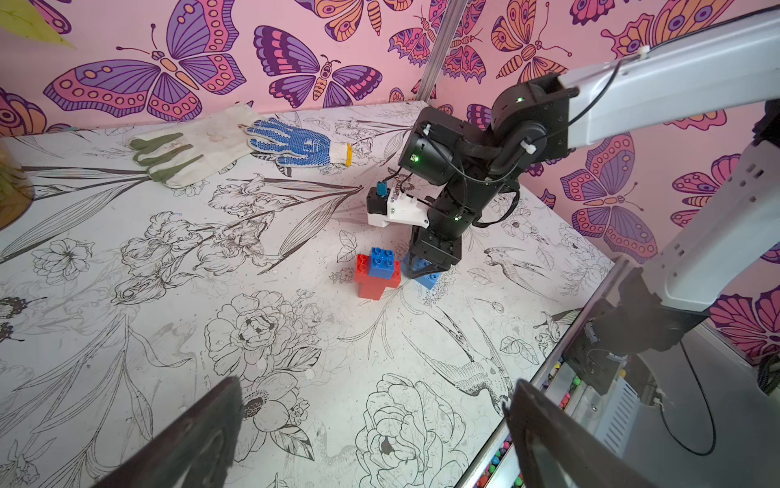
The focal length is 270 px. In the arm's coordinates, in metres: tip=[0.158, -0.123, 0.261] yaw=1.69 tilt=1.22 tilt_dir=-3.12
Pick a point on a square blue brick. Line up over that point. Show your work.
Square blue brick: pixel (383, 256)
Going straight down, the gripper lands at: (313, 467)
Offset right in the picture ≈ 0.053 m
Offset up in the picture ≈ 0.205 m
Picture right, in the arm's axes = (cos(yaw), sin(yaw)) = (cos(1.69), sin(1.69)) = (-0.119, 0.993)
Picture up, in the arm's axes = (-sin(yaw), cos(yaw)) = (-0.993, -0.119)
Move = offset right × picture right + offset up × picture up = 0.053 × (-0.119, 0.993) + 0.205 × (-0.993, -0.119) = (-0.210, 0.028) m
Goal = tip + move = (0.158, -0.123) + (-0.210, 0.028) = (-0.052, -0.095) m
Length of the move = √((-0.210)² + 0.028²) = 0.212 m
Already lined up (within 0.02 m)? 0.212 ≥ 0.02, so no
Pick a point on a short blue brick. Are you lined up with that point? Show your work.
Short blue brick: pixel (429, 280)
Going straight down, the gripper lands at: (313, 467)
Offset right in the picture ≈ 0.148 m
Offset up in the picture ≈ 0.226 m
Picture right, in the arm's axes = (cos(yaw), sin(yaw)) = (cos(1.69), sin(1.69)) = (-0.119, 0.993)
Picture up, in the arm's axes = (-sin(yaw), cos(yaw)) = (-0.993, -0.119)
Move = offset right × picture right + offset up × picture up = 0.148 × (-0.119, 0.993) + 0.226 × (-0.993, -0.119) = (-0.242, 0.120) m
Goal = tip + move = (0.158, -0.123) + (-0.242, 0.120) = (-0.084, -0.003) m
Length of the move = √((-0.242)² + 0.120²) = 0.270 m
Lined up (within 0.02 m)? 0.270 ≥ 0.02, so no
